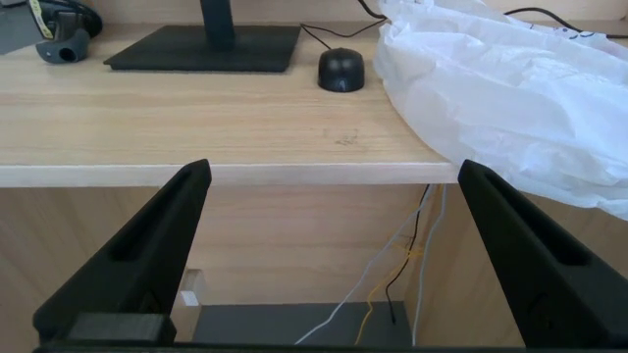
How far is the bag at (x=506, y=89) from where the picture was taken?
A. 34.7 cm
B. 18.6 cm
B.
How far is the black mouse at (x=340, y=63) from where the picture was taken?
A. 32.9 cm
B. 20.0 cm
A.
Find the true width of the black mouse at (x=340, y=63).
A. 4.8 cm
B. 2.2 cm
A.
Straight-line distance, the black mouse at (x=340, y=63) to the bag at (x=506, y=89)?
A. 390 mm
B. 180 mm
B.
